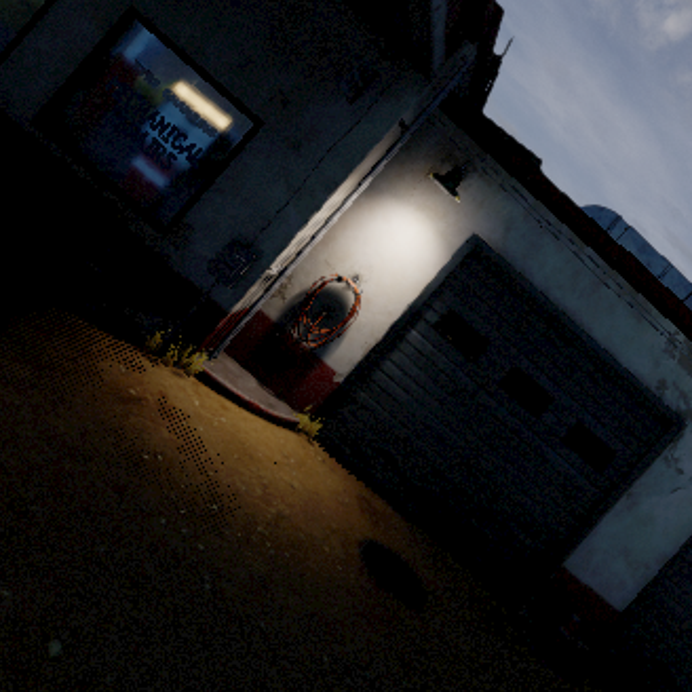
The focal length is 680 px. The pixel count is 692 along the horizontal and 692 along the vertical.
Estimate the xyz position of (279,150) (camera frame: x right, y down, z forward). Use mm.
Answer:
(-654, -2046, 7188)

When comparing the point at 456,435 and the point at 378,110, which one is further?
the point at 456,435

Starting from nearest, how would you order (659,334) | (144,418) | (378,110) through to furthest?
(144,418) → (378,110) → (659,334)

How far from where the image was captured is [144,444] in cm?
592

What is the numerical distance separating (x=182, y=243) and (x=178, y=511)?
3.09 metres

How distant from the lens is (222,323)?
25.2 ft

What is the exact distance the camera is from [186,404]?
7033 mm

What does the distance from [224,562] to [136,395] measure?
6.18 feet

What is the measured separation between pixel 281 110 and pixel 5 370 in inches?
139

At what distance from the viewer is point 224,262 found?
7271mm

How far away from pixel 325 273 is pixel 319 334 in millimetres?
739

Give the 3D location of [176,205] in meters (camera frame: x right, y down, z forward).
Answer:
(-1.71, -1.49, 7.47)

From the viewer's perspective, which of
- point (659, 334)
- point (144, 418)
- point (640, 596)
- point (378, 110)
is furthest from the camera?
point (640, 596)

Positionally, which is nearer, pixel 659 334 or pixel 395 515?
pixel 659 334

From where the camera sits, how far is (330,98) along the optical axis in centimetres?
704

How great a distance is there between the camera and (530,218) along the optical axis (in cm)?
778

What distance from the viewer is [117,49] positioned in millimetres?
7320

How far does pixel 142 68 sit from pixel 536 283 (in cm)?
486

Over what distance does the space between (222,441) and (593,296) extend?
450cm

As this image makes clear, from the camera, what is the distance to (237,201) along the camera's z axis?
24.0 ft

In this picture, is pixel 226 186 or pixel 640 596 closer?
pixel 226 186

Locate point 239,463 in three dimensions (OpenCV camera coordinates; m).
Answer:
(-0.94, 1.08, 6.74)

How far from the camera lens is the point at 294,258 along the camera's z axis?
7.64m
